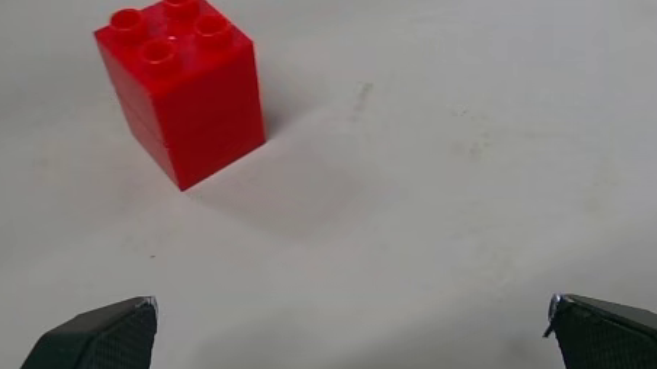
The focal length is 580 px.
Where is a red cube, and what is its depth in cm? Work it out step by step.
Pixel: (179, 60)
Endpoints: (155, 4), (226, 165)
Apparent size = sqrt((226 - 155)^2 + (165 - 4)^2) = 176 px
Real size ≈ 4.4 cm
Depth = focal length * real size / apparent size = 580 * 4.4 / 176 = 14.5 cm
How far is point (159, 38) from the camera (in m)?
0.135
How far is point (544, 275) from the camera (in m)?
0.138
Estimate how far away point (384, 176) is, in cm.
15.8
